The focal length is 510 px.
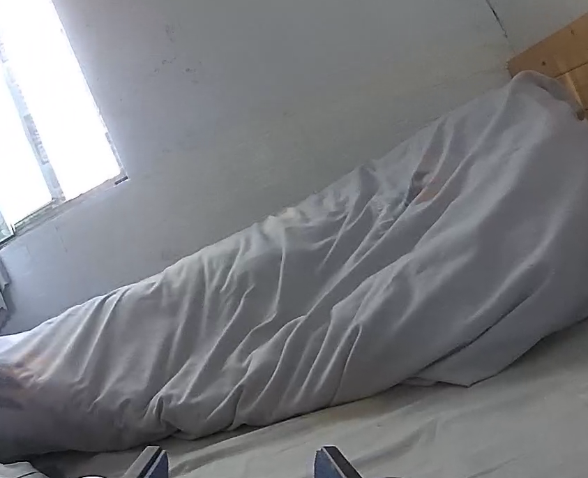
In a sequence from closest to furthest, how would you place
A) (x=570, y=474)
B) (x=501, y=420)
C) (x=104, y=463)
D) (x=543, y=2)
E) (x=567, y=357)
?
(x=570, y=474) < (x=501, y=420) < (x=567, y=357) < (x=104, y=463) < (x=543, y=2)

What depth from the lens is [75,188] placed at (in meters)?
1.457

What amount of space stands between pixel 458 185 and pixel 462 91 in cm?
70.8

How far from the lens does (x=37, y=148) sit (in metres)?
1.440

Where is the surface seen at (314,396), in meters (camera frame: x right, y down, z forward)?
(0.027, 0.192, 0.619)

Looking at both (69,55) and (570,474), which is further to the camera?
(69,55)

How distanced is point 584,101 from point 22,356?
1.277 m

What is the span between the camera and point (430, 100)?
1352 millimetres

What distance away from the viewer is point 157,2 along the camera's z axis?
1344 mm

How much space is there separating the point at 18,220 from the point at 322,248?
1.062 m

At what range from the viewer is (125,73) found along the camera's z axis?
4.442 feet

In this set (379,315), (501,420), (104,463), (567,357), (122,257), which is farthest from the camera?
(122,257)

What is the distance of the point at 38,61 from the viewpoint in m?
1.413

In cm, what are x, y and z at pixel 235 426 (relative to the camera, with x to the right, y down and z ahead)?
(-7.6, 24.7, 65.5)

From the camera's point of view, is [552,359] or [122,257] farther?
[122,257]

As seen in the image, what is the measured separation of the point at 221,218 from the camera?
53.49 inches

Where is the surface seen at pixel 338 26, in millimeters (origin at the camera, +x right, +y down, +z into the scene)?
(131, -584, 1346)

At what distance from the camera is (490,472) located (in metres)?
0.360

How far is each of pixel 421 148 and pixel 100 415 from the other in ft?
2.348

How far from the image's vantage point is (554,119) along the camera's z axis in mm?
752

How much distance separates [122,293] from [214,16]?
827mm

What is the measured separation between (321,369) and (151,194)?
0.890 meters

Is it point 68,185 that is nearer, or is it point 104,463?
point 104,463
